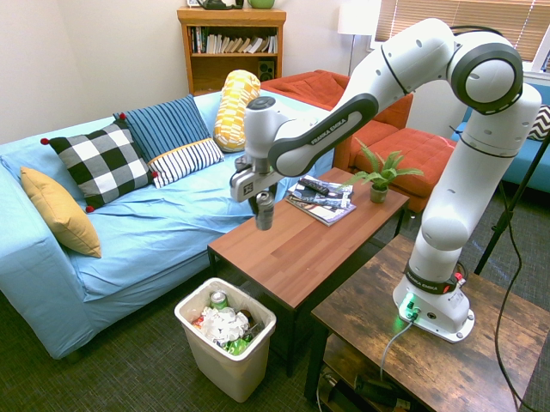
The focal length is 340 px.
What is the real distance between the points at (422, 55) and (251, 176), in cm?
47.5
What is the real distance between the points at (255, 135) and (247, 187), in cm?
15.4
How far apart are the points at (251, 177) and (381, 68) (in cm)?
41.1
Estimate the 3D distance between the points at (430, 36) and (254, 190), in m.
0.539
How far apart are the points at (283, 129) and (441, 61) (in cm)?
34.3
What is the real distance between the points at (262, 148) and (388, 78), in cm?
33.5
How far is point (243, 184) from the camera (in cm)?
89.8
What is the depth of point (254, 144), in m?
0.848
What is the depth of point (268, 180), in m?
0.961
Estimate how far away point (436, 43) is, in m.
0.603
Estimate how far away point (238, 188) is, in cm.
89.8
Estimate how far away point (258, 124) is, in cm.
80.4
